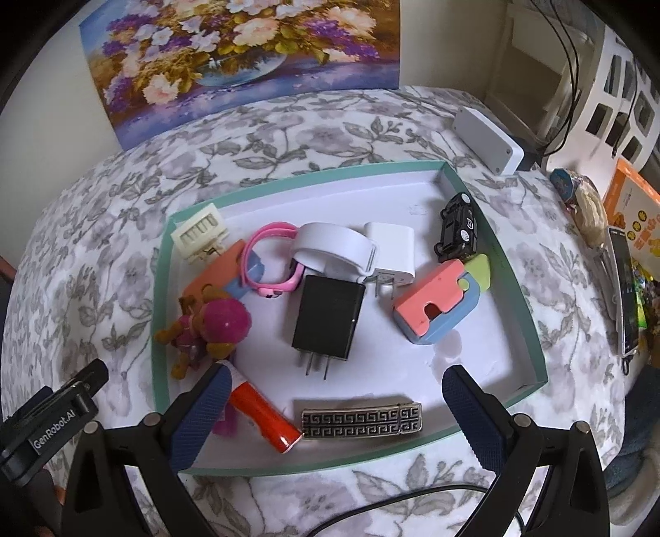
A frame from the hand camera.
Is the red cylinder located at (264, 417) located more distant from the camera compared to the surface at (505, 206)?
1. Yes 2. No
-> 2
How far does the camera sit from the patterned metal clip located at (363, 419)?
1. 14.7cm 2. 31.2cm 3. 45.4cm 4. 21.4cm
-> 1
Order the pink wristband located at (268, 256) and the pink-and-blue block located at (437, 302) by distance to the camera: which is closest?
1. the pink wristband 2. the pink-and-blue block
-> 2
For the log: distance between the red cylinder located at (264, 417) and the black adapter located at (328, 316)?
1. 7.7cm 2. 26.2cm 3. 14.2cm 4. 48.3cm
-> 1
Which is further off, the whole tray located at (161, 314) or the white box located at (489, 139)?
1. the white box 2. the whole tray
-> 1
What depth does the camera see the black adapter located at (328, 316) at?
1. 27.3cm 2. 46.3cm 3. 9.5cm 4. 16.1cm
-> 4
